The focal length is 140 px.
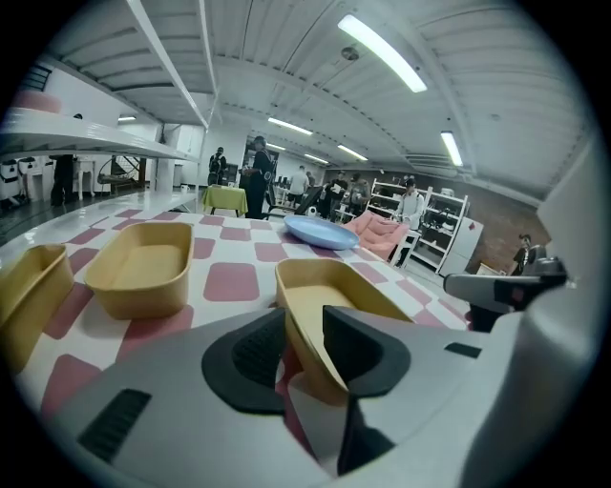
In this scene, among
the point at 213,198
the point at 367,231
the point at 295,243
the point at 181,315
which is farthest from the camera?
the point at 213,198

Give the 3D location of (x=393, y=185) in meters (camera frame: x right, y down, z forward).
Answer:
(2.870, -1.743, 3.996)

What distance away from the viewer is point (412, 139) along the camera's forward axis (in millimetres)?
2636

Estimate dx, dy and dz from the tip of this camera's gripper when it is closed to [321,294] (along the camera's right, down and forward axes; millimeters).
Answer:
(17, 24, 87)

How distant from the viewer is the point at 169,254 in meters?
0.18

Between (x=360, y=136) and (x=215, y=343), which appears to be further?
(x=360, y=136)

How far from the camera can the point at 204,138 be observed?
4.188 feet

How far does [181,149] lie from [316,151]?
451.0 cm

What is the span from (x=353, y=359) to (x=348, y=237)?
0.44m

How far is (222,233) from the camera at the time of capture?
0.31 m

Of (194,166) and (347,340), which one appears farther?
(194,166)

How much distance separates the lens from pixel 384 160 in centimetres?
437.4

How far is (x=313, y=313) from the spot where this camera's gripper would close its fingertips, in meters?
0.06

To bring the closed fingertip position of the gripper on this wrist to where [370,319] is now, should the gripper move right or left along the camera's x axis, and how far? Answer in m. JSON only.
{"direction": "right", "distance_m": 0.034}

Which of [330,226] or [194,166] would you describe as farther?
[194,166]

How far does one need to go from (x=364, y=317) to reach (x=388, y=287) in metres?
0.23

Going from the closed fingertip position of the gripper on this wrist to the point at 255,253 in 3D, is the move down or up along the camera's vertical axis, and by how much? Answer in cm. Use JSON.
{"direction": "up", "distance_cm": 2.8}

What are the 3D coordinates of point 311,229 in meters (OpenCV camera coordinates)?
(0.029, -0.038, 0.513)

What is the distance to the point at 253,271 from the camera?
21.6cm

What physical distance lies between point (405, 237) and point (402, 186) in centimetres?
304.5

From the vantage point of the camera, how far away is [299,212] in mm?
1415

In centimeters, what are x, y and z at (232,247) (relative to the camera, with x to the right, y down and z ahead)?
(-14.0, 1.5, 26.6)

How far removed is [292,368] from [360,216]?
6.428ft

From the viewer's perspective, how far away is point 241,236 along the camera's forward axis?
1.060ft

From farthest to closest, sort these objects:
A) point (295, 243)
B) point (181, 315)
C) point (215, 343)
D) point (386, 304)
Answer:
point (295, 243) > point (386, 304) > point (181, 315) > point (215, 343)

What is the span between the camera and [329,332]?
0.315ft

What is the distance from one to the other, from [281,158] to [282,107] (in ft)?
6.51
